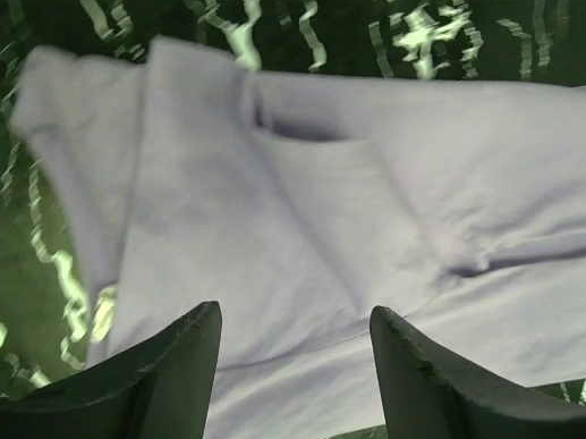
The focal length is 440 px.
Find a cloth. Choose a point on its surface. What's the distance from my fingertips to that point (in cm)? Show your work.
Where the fingertips would meet: pixel (295, 313), depth ≈ 14.9 cm
Cloth: pixel (489, 211), depth ≈ 28.5 cm
Forward = object depth − fingertip depth = 28.5 − 14.9 = 13.6 cm
Right of the fingertips ≈ 12.4 cm
Down from the fingertips ≈ -4.8 cm
Total distance = √(forward² + right² + down²) = √(13.6² + 12.4² + (-4.8)²) = 19.0 cm
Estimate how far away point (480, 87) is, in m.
0.260
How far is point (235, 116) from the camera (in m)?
0.224
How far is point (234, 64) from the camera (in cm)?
21.1
